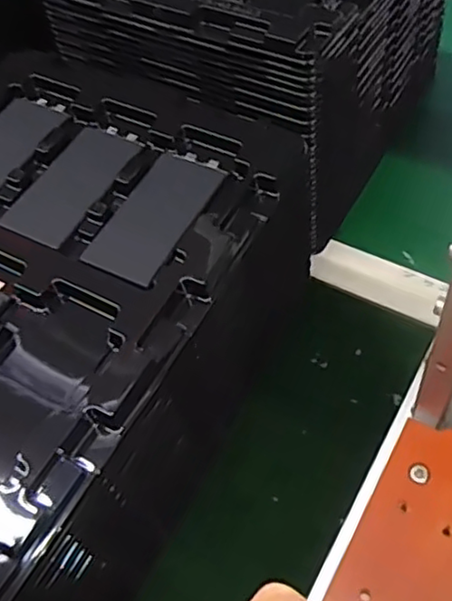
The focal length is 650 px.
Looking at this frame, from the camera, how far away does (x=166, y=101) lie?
39.3 centimetres

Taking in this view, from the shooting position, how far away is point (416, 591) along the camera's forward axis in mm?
280

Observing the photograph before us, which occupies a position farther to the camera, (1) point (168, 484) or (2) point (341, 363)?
(2) point (341, 363)

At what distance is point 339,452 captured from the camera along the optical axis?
0.431 m

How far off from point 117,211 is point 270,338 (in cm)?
15.2

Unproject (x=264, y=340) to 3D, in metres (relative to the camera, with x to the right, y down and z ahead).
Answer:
(0.026, 0.027, 0.445)

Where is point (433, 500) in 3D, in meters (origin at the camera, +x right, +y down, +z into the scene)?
(0.093, 0.089, 0.295)

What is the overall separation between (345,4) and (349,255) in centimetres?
20.2

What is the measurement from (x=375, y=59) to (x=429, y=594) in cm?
34.0

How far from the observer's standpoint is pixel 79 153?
381mm

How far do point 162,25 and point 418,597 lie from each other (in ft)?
1.141

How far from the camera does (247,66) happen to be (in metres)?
0.387

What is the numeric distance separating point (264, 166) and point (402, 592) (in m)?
0.214

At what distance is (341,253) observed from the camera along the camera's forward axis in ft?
1.701

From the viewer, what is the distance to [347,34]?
0.385 meters

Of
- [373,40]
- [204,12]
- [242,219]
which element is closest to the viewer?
[242,219]

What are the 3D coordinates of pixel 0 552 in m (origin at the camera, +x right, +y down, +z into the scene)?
(-0.085, 0.095, 0.266)

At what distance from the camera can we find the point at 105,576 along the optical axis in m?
0.381

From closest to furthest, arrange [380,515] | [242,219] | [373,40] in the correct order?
[380,515] → [242,219] → [373,40]

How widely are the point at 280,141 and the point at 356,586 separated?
22.4cm

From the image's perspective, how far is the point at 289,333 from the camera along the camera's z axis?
466mm

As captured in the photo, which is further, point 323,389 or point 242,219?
point 323,389

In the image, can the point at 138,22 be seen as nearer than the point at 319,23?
No
